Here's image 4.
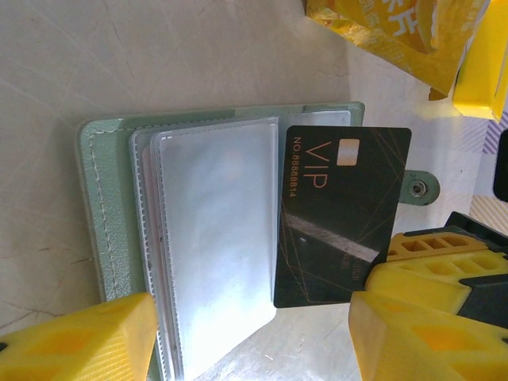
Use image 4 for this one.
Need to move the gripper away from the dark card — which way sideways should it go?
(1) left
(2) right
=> 1
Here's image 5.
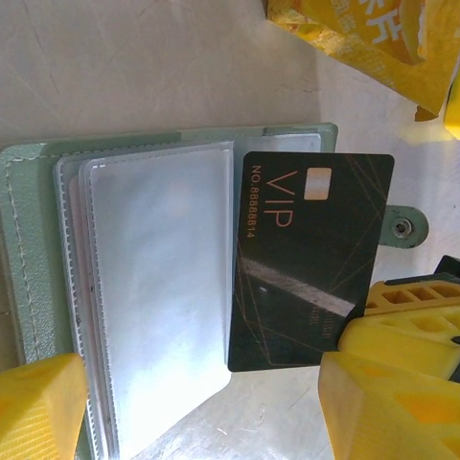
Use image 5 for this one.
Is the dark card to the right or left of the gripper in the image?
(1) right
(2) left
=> 1
